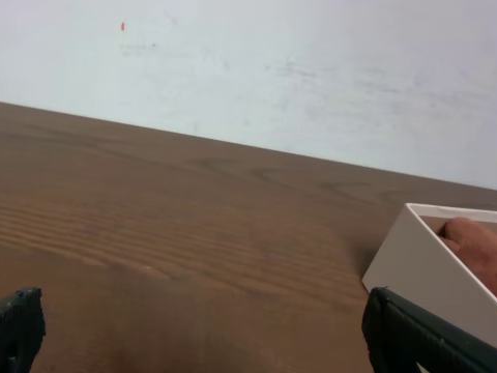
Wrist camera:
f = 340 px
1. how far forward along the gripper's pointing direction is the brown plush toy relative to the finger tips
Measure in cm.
The remaining forward travel before the fingers are even with the brown plush toy is 14.6 cm.
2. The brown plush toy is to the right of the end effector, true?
Yes.
